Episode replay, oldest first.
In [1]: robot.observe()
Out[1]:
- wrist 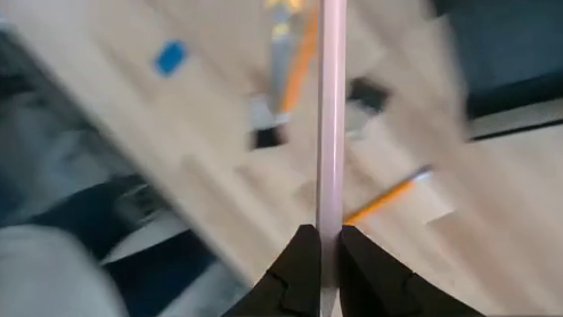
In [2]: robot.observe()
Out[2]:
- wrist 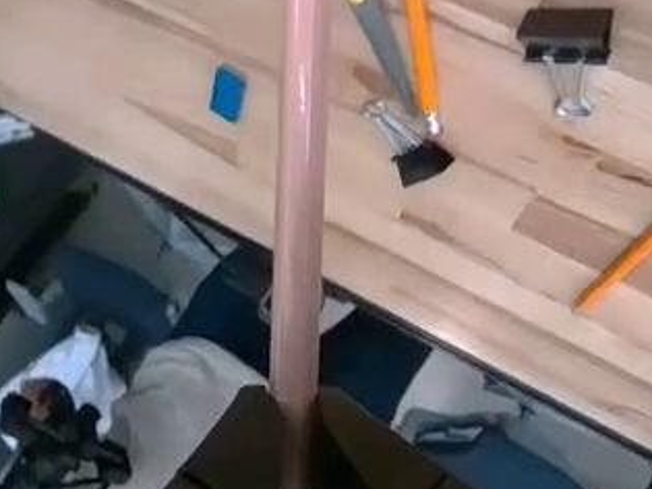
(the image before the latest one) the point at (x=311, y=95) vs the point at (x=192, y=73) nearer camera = point at (x=311, y=95)
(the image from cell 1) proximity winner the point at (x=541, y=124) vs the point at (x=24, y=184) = point at (x=541, y=124)
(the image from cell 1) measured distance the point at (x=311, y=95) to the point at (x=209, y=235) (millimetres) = 281
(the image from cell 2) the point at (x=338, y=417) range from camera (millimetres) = 91
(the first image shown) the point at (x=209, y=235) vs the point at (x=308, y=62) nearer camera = point at (x=308, y=62)
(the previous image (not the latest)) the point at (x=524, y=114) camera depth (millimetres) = 260
